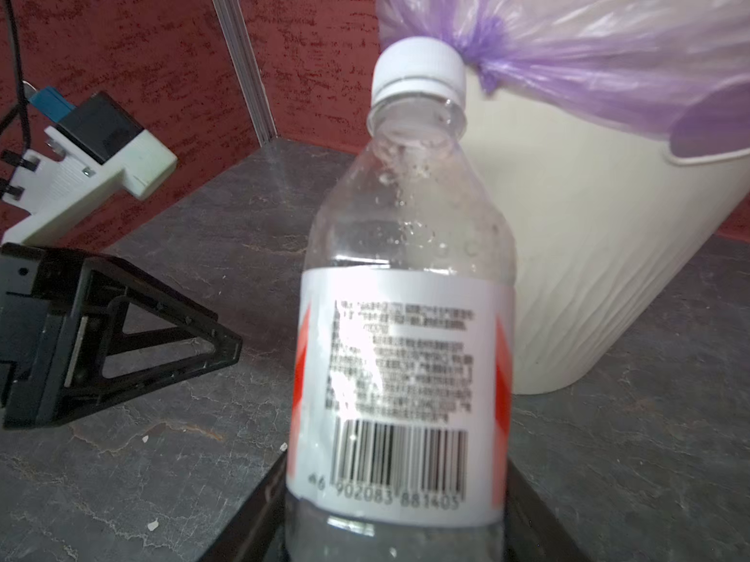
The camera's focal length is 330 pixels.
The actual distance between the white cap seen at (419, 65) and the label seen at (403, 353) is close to 3.2 inches.
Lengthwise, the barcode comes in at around 1.1 inches.
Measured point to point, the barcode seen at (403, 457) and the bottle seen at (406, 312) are 1.1 inches apart.
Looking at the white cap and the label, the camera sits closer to the label.
